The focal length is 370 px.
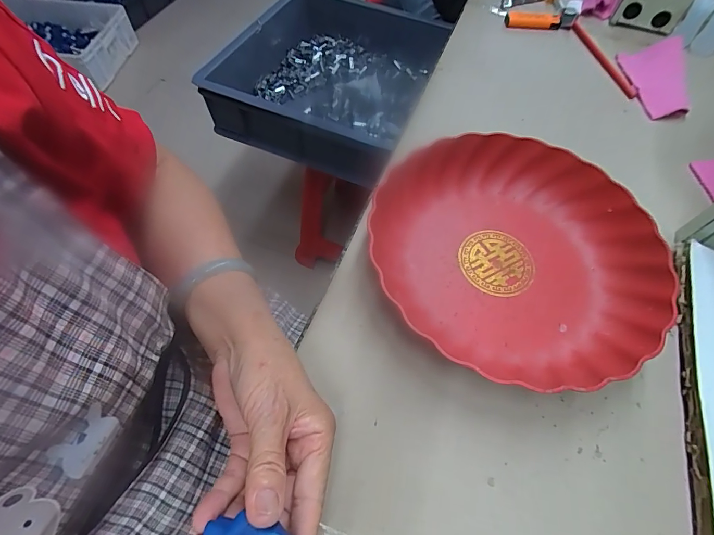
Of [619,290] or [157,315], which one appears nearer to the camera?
[157,315]

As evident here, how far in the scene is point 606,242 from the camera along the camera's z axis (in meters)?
0.348

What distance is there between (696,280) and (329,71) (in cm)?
80.3

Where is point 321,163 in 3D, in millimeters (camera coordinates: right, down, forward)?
(-69, -200, 709)

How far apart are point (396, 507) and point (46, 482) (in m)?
0.204

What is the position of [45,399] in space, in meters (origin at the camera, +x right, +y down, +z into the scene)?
(-0.150, 0.064, 0.178)

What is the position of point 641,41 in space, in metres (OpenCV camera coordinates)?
(0.439, -0.348, 0.569)

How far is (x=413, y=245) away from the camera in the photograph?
350mm

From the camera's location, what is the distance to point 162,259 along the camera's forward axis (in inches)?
11.24

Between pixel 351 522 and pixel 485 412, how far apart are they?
0.409 ft

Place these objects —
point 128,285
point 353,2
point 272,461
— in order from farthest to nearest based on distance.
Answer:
point 353,2, point 128,285, point 272,461

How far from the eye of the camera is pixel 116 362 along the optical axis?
21.3cm

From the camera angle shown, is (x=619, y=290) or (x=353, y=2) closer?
(x=619, y=290)

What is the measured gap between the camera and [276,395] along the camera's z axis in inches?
8.72

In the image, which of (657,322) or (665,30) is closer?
(657,322)

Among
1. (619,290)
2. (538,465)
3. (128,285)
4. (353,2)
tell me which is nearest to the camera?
(128,285)

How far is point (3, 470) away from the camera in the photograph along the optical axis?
0.166 metres

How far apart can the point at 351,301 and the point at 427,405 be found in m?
0.105

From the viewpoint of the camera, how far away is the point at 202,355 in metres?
0.343

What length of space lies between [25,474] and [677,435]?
0.414 metres

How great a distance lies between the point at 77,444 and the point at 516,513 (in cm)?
27.5

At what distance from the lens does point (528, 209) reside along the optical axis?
0.385 metres

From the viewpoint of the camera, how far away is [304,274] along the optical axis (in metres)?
1.169
